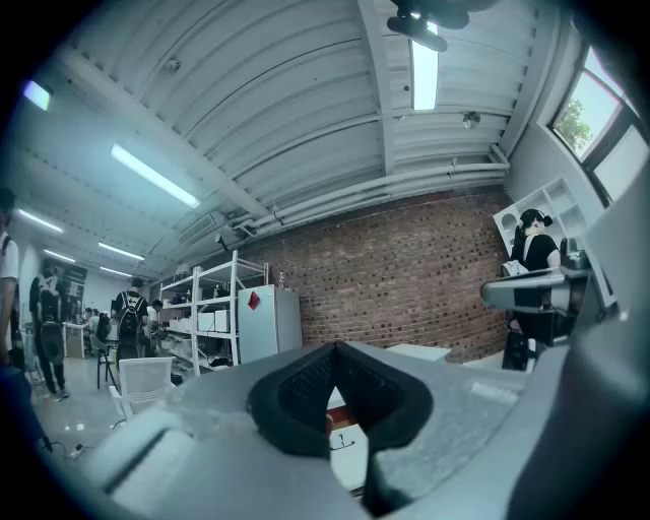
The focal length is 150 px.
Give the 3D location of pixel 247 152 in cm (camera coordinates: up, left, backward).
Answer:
(117.2, 87.1, -132.8)

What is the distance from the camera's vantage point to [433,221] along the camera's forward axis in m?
1.604

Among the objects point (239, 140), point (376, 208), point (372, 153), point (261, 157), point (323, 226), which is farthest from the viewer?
point (323, 226)

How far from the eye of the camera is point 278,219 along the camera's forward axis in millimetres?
1991

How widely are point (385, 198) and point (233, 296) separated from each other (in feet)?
6.863

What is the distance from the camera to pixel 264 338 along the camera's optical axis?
1.273m

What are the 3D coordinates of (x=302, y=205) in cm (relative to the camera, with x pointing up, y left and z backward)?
(68.0, 31.9, -177.1)

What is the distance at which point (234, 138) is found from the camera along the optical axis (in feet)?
3.731

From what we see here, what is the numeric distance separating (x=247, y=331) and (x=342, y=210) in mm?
1841

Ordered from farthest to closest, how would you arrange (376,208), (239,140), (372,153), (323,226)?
(323,226) → (376,208) → (372,153) → (239,140)

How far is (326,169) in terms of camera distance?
1.713 m

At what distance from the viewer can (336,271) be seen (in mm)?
1836

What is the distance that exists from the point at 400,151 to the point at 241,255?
280.7cm

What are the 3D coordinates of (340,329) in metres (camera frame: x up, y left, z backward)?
(-0.763, -0.136, -1.645)

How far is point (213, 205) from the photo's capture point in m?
1.948

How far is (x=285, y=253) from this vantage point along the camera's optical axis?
7.032 ft

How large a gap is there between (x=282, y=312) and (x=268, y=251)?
45.20 inches

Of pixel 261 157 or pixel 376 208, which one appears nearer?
pixel 261 157

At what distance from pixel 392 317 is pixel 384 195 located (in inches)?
55.90

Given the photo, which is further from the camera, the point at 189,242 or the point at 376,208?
the point at 189,242

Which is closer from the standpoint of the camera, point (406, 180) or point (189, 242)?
point (406, 180)

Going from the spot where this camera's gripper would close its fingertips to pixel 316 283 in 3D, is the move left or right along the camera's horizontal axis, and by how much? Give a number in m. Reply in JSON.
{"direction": "left", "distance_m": 0.160}

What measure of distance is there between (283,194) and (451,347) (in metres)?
2.775

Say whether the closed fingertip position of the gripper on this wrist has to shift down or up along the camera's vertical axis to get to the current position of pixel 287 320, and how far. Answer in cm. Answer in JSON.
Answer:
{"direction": "down", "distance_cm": 55.2}

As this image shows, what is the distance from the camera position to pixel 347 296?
1.720 meters

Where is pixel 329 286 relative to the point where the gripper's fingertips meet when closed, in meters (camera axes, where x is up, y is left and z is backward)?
(-0.245, -0.003, -1.706)

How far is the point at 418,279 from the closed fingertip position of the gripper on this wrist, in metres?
1.710
